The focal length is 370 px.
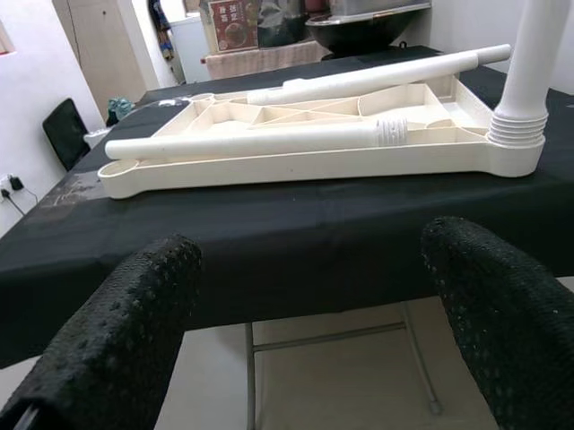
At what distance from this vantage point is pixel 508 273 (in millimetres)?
68

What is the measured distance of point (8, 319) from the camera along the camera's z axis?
341 millimetres

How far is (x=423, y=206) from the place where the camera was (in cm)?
33.7

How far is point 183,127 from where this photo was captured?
62.9 cm

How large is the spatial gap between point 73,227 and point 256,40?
117.7cm

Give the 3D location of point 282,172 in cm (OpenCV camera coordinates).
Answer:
(-0.9, -4.7, 40.2)

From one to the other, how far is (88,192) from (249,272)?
0.28m

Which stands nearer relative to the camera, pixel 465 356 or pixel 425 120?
pixel 465 356

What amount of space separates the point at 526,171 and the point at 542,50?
0.342ft

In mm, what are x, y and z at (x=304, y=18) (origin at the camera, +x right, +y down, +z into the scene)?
(51, -743, 1369)

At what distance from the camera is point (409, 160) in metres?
0.37

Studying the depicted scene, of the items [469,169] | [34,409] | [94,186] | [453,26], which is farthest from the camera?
[453,26]

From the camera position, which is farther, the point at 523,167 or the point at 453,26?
the point at 453,26

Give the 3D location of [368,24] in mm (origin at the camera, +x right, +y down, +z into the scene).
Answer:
(217, -537, 1021)

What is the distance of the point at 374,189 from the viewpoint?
1.223 ft

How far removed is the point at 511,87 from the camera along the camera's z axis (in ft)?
1.08

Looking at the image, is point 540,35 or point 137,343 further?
point 540,35

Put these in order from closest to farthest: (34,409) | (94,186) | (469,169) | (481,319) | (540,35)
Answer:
(34,409)
(481,319)
(540,35)
(469,169)
(94,186)

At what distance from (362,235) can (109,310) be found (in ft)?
0.93

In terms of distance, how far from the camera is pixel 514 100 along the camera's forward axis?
0.33m

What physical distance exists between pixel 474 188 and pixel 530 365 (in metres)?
0.32

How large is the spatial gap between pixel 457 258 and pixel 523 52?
31.9cm

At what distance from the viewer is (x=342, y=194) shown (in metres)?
0.38
